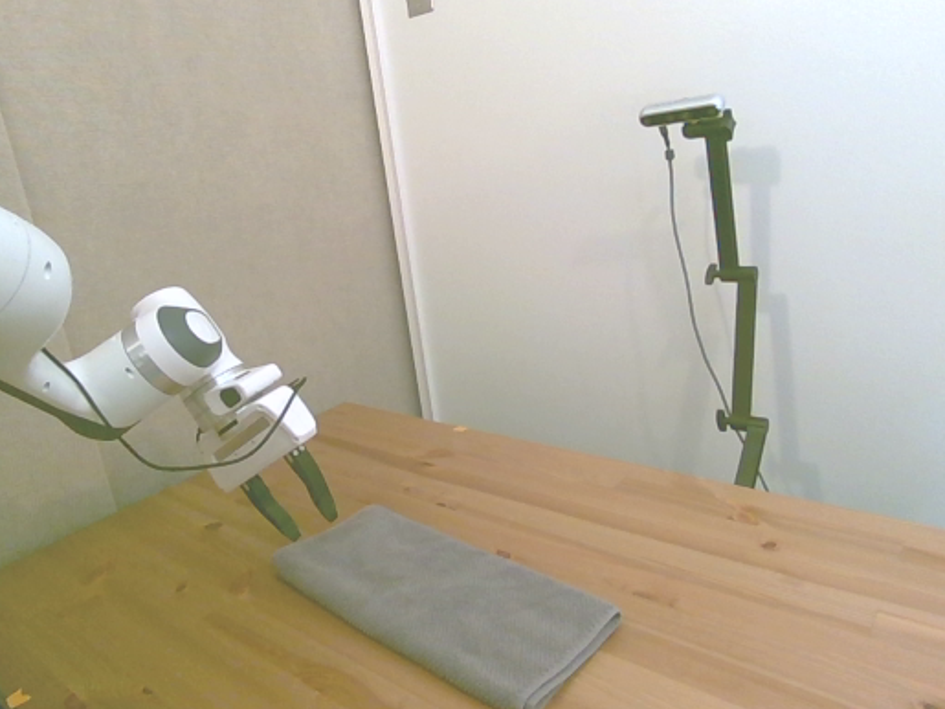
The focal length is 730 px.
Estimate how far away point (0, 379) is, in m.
0.668
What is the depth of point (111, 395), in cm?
78.5
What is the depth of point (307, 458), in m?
0.884
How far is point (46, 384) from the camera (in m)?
0.721
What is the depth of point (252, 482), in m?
0.934
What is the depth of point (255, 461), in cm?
90.0
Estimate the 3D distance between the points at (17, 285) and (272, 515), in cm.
46.7
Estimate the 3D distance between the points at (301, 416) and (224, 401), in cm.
9.4
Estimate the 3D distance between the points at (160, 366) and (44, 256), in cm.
21.4
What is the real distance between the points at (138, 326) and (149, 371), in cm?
5.3
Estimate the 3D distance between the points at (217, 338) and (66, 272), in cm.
23.8
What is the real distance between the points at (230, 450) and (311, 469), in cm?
11.9
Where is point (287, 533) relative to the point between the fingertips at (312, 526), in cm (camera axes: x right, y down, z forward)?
-3.6, 1.4, 1.6
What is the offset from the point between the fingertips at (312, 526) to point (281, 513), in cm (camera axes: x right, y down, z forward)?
-4.5, -1.0, 2.4
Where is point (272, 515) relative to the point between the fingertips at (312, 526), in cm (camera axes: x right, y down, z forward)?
-5.5, -0.9, 1.7
